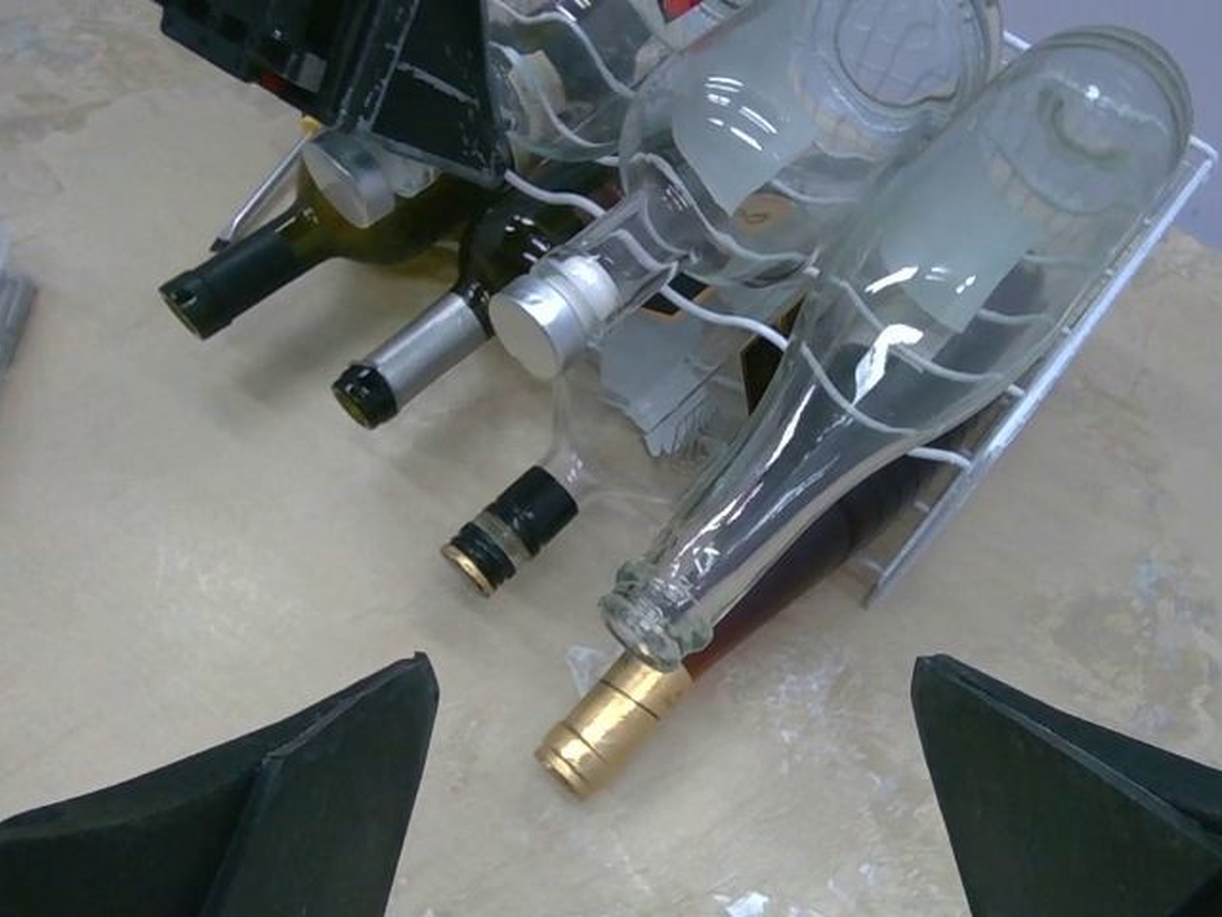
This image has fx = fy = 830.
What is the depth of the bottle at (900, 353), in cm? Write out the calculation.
Physical size ~ 6.9 cm
Endpoints: (818, 277), (968, 416)
Size in the image = sqrt((968 - 818)**2 + (416 - 277)**2) = 205 px
Distance from the camera = focal length * physical size / size in the image = 830 * 6.9 / 205 = 27.9 cm
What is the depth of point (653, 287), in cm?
28.7
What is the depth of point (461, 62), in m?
0.270
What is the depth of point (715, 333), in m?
0.357
